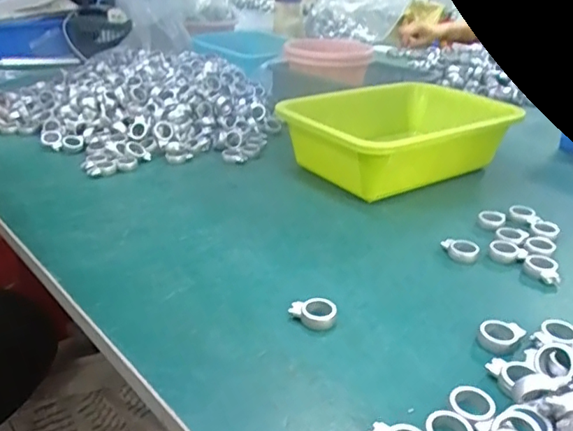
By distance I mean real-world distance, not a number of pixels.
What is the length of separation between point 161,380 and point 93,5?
132.5cm

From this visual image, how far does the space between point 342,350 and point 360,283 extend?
0.09 metres

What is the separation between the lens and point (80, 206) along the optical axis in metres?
0.54

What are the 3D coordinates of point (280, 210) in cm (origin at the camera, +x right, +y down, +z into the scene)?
(-0.6, -0.5, 54.9)

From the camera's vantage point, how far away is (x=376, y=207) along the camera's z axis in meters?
0.56

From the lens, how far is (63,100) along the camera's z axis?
2.579ft

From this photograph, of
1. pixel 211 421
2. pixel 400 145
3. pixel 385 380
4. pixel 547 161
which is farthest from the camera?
pixel 547 161

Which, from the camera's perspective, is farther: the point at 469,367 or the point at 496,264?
the point at 496,264

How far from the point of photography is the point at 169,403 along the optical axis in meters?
0.31

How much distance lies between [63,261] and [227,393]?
0.710 ft

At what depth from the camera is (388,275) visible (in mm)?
444

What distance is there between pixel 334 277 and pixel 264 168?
10.16 inches

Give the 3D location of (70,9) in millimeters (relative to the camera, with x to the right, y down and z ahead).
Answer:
(-525, -501, 1269)

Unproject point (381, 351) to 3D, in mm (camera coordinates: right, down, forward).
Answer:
(65, 93, 356)

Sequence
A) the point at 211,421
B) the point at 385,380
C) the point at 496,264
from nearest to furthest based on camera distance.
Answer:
the point at 211,421 < the point at 385,380 < the point at 496,264

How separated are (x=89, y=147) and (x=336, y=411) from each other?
20.13 inches

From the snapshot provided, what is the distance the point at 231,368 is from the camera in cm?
33.7

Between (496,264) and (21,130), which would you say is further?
(21,130)

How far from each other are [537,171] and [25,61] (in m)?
0.90

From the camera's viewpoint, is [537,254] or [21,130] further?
[21,130]

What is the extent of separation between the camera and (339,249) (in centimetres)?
47.7

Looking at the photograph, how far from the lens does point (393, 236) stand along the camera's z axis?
0.50 m

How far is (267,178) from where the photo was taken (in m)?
0.63
